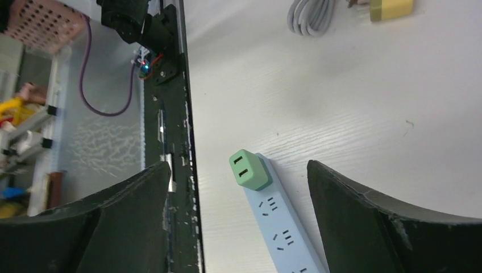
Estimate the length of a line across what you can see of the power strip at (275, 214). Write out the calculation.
True size ≈ 4.7 cm
Edges: (258, 224), (292, 206)
Size in pixels = √((292 - 258)² + (224 - 206)²) = 38 px
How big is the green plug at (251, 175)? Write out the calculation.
True size ≈ 5.4 cm
Edges: (239, 150), (259, 190)
Size in pixels = √((259 - 239)² + (190 - 150)²) = 45 px
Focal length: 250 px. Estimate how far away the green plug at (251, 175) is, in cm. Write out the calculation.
Depth = focal length · true size / size in pixels = 250 · 5.4 / 45 = 30.0 cm
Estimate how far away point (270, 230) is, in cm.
29.1
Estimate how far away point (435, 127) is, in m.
0.26
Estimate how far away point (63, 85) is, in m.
0.76
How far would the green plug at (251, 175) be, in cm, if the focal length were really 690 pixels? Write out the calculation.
Depth = focal length · true size / size in pixels = 690 · 5.4 / 45 = 82.8 cm
